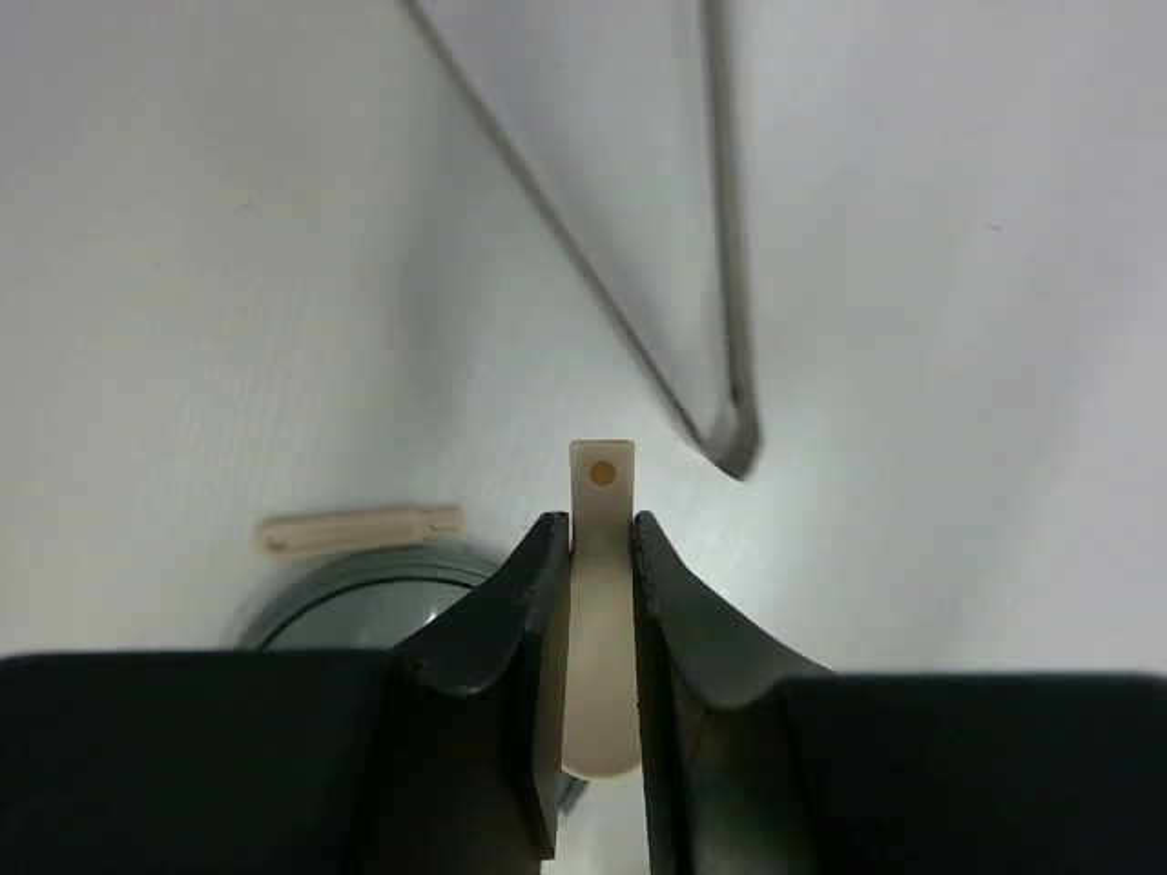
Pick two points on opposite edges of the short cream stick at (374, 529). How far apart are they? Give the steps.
Real size ~ 7.2 cm
Edge pixels: (259, 541), (464, 520)
Size in the image = sqrt((464 - 259)**2 + (541 - 520)**2) = 206 px
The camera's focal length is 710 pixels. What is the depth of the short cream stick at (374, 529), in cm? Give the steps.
Depth = focal length * real size / size in the image = 710 * 7.2 / 206 = 24.8 cm
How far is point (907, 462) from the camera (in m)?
0.281
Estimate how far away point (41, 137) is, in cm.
21.6
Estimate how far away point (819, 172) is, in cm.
25.0
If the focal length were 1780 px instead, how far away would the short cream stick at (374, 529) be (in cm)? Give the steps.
Depth = focal length * real size / size in the image = 1780 * 7.2 / 206 = 62.2 cm
